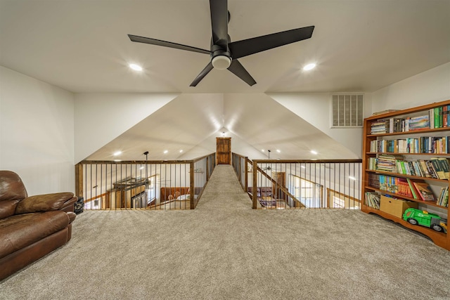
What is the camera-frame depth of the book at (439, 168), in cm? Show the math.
Edge pixels: (440, 158), (440, 179)
Actual span across the line of sight ≈ 27.9 cm
Span in the image = 179 − 158 = 21 px
Focal length ≈ 160 px
Depth = focal length × actual span / span in the image = 160 × 27.9 / 21 = 212.6 cm
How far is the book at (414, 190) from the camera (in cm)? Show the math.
Edge pixels: (409, 178), (417, 199)
Actual span across the line of sight ≈ 32.7 cm
Span in the image = √((417 − 409)² + (199 − 178)²) = 22 px
Depth = focal length × actual span / span in the image = 160 × 32.7 / 22 = 237.8 cm
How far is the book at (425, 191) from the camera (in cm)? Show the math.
Edge pixels: (413, 181), (434, 200)
Actual span across the line of sight ≈ 41.2 cm
Span in the image = √((434 − 413)² + (200 − 181)²) = 28 px
Depth = focal length × actual span / span in the image = 160 × 41.2 / 28 = 235.4 cm
